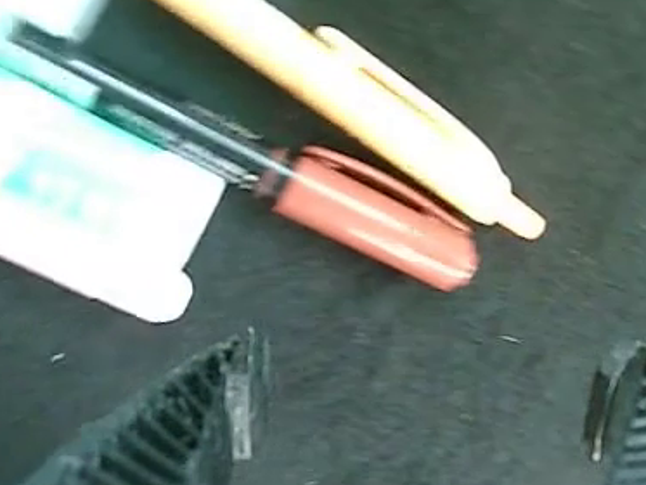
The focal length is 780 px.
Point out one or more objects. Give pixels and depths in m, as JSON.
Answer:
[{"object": "red-capped pen", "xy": [373, 215], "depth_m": 0.164}, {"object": "orange pen", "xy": [267, 33], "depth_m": 0.156}, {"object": "white glue stick", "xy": [7, 163], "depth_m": 0.154}]

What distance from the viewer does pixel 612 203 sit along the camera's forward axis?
0.600ft

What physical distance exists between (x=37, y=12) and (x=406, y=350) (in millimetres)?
107

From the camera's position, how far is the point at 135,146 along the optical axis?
15.8 cm

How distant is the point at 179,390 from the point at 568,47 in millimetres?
115

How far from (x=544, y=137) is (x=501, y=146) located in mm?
10

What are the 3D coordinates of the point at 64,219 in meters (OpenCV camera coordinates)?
(-0.052, -0.005, 0.157)

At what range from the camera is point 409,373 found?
0.603 feet

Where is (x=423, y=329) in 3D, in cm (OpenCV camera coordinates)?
(2.3, 2.0, 18.2)

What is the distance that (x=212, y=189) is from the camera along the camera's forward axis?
0.538 ft

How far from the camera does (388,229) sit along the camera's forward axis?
165 mm

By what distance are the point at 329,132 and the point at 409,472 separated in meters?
0.082

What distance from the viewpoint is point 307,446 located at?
184 mm

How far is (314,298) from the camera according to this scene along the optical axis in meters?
0.178

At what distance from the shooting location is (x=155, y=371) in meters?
0.177
